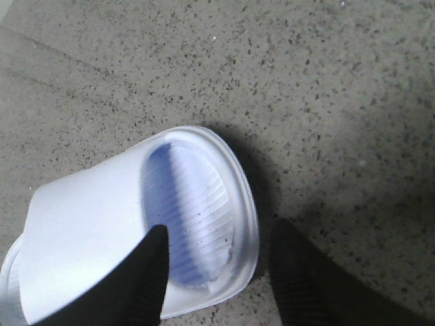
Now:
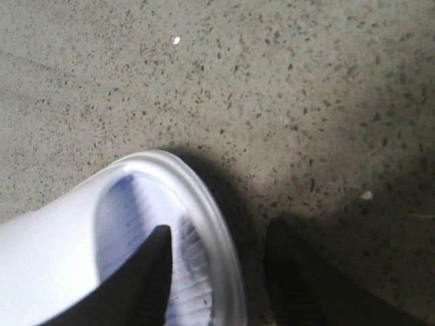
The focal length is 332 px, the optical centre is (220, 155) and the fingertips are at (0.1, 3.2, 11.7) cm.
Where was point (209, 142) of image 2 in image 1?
[235, 122]
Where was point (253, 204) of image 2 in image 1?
[269, 171]
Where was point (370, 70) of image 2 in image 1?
[371, 66]
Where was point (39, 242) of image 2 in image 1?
[93, 191]
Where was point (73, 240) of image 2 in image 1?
[123, 190]
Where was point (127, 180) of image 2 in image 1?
[168, 147]
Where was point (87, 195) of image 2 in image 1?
[134, 157]
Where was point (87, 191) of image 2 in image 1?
[134, 154]
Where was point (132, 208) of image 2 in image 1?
[167, 172]
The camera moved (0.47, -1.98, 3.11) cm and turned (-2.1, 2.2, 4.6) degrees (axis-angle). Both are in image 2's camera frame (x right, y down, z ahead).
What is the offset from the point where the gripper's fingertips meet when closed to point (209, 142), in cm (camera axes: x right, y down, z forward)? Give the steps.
Same point in image 1: (235, 122)
Lens distortion: small
Corrected for the turn = (235, 122) rotated by (2.1, -2.2, -4.6) degrees = (219, 109)
Parallax in y = 109 - 142 = -33 px
Pixels from centre = 109 - 155 = -46 px
Depth = (focal length * move down - pixels from centre * move ahead) / parallax = (332 * (-1.98) - (-46) * 3.11) / (-33) = (-657.36 - (-143.06)) / (-33) = -514.3 / (-33) = 15.6 cm
Right of the camera = (x - centre x) * depth / focal length = (209 - 220) * 15.6 / 332 = -0.5 cm
Down from the camera = (y - centre y) * depth / focal length = (142 - 155) * 15.6 / 332 = -0.6 cm
Offset = (right, down, depth) - fingertips = (-0.5, -0.6, 15.6) - (0.1, 3.2, 11.7) = (-0.6, -3.8, 3.9) cm
Between the fingers? no
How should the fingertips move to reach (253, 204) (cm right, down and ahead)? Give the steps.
Same point in image 1: (269, 171)
Lens distortion: small
Corrected for the turn = (269, 171) rotated by (2.1, -2.2, -4.6) degrees = (257, 155)
Parallax in y = 155 - 204 = -49 px
Pixels from centre = 155 - 155 = 0 px
Depth = (focal length * move down - pixels from centre * move ahead) / parallax = (332 * (-1.98) - 0 * 3.11) / (-49) = (-657.36 - 0) / (-49) = -657.36 / (-49) = 13.4 cm
Right of the camera = (x - centre x) * depth / focal length = (253 - 220) * 13.4 / 332 = 1.3 cm
Down from the camera = (y - centre y) * depth / focal length = (204 - 155) * 13.4 / 332 = 2.0 cm
Offset = (right, down, depth) - fingertips = (1.3, 2.0, 13.4) - (0.1, 3.2, 11.7) = (1.2, -1.2, 1.7) cm
Between the fingers? no
